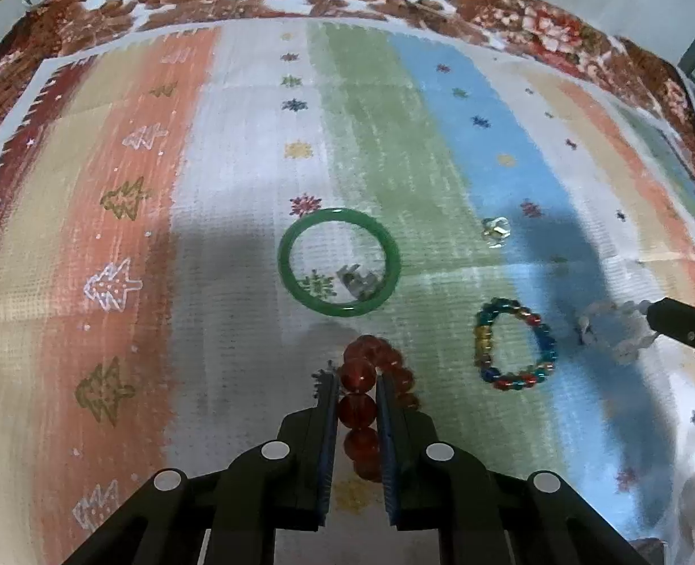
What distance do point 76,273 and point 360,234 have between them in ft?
0.645

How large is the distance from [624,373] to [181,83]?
19.20 inches

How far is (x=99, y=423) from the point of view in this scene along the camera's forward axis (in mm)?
143

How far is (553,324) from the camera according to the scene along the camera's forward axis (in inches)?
8.59

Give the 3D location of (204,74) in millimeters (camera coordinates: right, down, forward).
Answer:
(-152, -222, 302)

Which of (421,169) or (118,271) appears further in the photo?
(421,169)

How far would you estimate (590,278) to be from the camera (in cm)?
24.7

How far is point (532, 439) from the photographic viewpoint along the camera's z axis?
17.6cm

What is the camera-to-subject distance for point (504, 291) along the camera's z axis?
0.739 feet

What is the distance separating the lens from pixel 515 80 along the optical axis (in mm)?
418

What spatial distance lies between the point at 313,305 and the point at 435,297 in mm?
76

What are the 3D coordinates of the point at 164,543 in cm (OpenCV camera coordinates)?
(-3.5, 4.8, 4.5)

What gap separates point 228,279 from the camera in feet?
0.653

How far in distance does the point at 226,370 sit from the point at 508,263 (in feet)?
0.666

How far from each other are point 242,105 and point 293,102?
47 millimetres

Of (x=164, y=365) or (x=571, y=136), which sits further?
(x=571, y=136)

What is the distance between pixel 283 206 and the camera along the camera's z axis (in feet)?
0.753

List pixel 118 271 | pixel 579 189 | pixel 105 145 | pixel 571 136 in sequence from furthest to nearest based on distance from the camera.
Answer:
pixel 571 136 > pixel 579 189 > pixel 105 145 > pixel 118 271

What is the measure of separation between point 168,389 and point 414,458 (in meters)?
0.141

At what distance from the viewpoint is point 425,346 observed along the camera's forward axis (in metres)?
0.197

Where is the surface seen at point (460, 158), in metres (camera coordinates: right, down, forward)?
(0.100, -0.112, 0.288)

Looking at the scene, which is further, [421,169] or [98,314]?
[421,169]

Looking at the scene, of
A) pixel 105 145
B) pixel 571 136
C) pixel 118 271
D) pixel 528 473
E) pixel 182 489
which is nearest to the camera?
pixel 182 489
